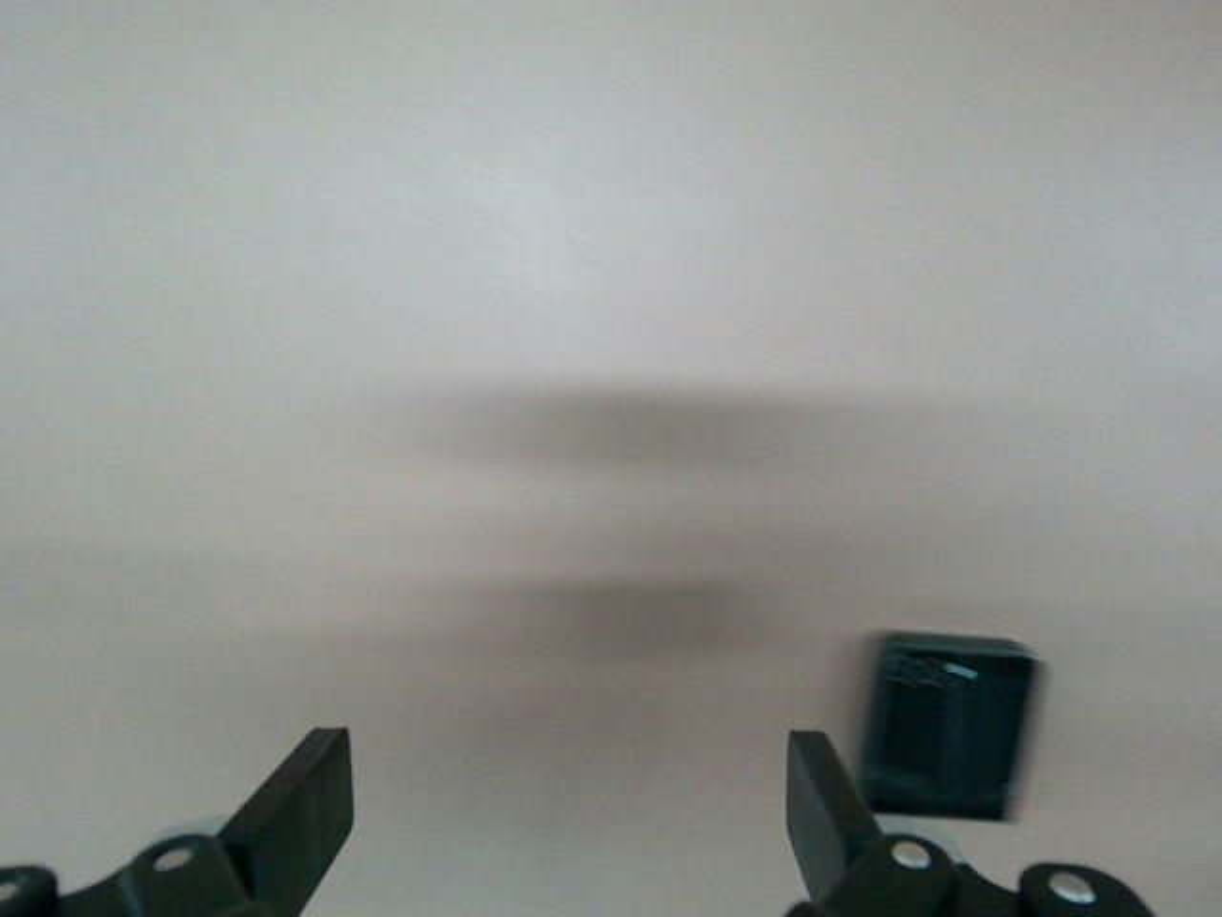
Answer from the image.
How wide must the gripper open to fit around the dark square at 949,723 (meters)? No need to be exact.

0.07 m

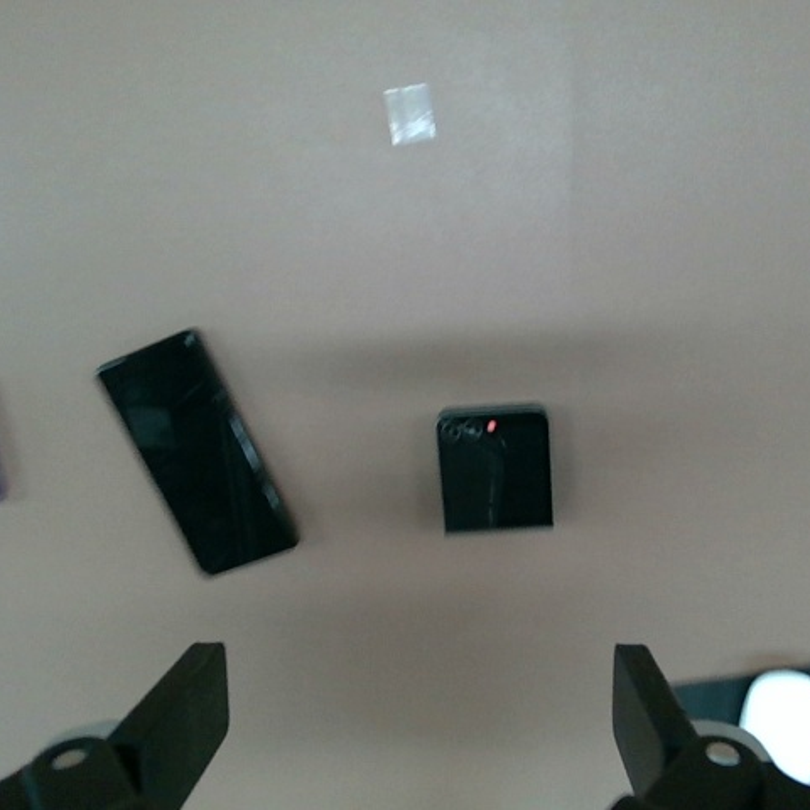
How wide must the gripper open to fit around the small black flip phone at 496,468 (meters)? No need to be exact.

0.07 m

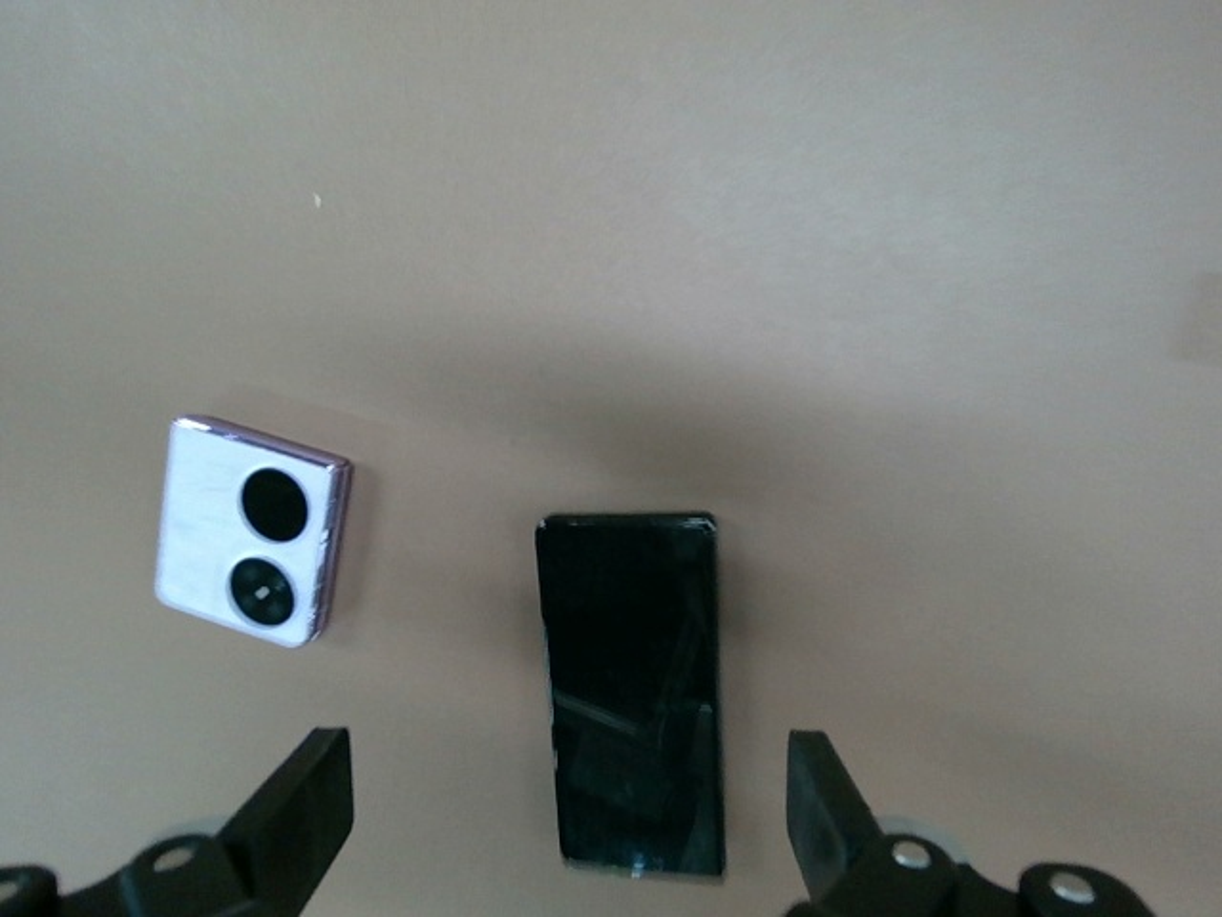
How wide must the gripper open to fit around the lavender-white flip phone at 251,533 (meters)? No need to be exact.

0.08 m

